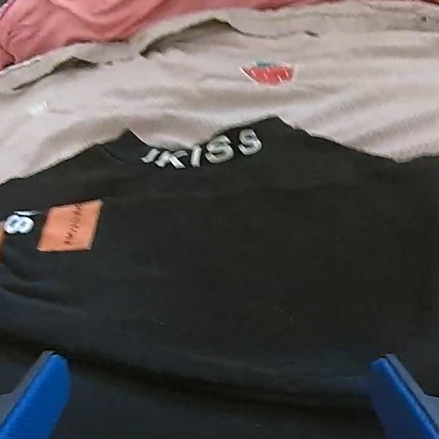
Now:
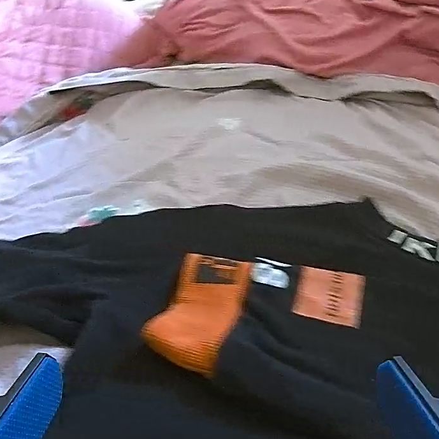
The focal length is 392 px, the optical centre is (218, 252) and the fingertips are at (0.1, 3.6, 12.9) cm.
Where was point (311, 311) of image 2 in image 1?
[52, 245]
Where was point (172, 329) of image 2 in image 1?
out of view
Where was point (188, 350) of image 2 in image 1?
out of view
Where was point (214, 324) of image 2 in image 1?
out of view
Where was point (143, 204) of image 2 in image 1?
out of view
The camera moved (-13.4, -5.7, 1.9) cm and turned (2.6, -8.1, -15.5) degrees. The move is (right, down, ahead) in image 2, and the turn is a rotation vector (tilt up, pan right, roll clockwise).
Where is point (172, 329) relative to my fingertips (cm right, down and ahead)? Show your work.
Same point in image 1: out of view, so can't triangulate
Depth: about 23.5 cm
Right of the camera = (x - centre x) * depth / focal length = (172 - 218) * 23.5 / 392 = -2.8 cm
Down from the camera = (y - centre y) * depth / focal length = (329 - 252) * 23.5 / 392 = 4.6 cm
From the fingertips = (right, down, depth) - fingertips = (-2.8, 4.6, 23.5) - (0.1, 3.6, 12.9) = (-2.9, 1.0, 10.6) cm
Between the fingers? no
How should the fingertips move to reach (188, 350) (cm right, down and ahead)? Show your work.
Same point in image 1: out of view, so can't triangulate
Depth: about 22.3 cm
Right of the camera = (x - centre x) * depth / focal length = (188 - 218) * 22.3 / 392 = -1.7 cm
Down from the camera = (y - centre y) * depth / focal length = (350 - 252) * 22.3 / 392 = 5.6 cm
From the fingertips = (right, down, depth) - fingertips = (-1.7, 5.6, 22.3) - (0.1, 3.6, 12.9) = (-1.8, 2.0, 9.4) cm
Between the fingers? no
